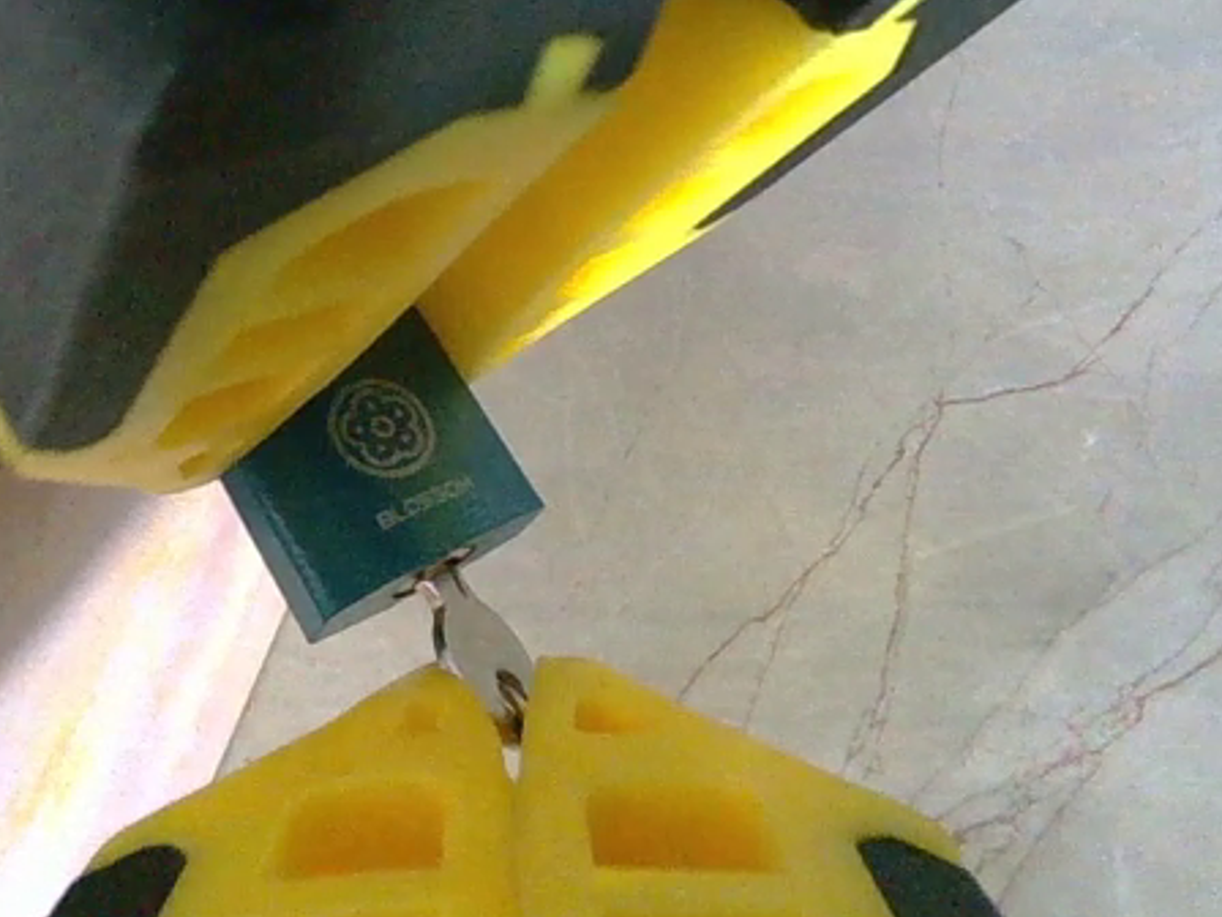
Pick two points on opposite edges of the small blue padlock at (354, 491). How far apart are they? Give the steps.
Physical size ~ 2.2 cm
Endpoints: (259, 553), (482, 410)
Size in the image = sqrt((482 - 259)**2 + (553 - 410)**2) = 265 px
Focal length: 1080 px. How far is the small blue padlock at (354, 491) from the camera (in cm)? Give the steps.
Distance from the camera = focal length * physical size / size in the image = 1080 * 2.2 / 265 = 9.0 cm
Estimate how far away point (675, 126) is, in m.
0.071
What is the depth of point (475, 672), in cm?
8.6
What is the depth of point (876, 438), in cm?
13.0
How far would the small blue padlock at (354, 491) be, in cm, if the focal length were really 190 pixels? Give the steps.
Distance from the camera = focal length * physical size / size in the image = 190 * 2.2 / 265 = 1.6 cm
